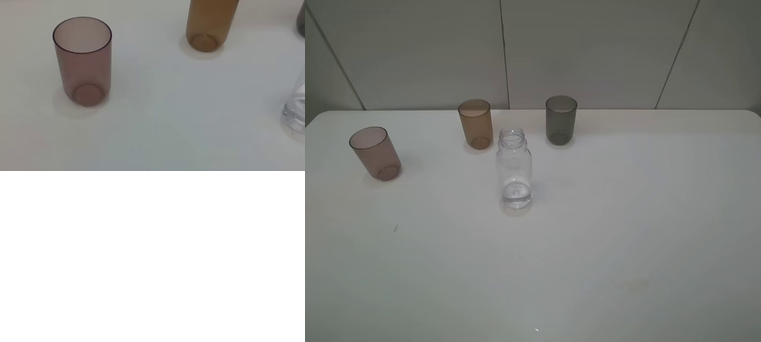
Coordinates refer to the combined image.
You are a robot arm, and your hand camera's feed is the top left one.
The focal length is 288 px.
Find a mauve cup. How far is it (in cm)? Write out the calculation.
Pixel: (83, 60)
Edges: (82, 17), (82, 106)
Apparent size = 106 - 17 = 89 px
Real size ≈ 10.4 cm
Distance = focal length · real size / apparent size = 288 · 10.4 / 89 = 33.7 cm
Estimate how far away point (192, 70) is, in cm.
41.3
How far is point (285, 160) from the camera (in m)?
0.320
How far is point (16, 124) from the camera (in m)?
0.347
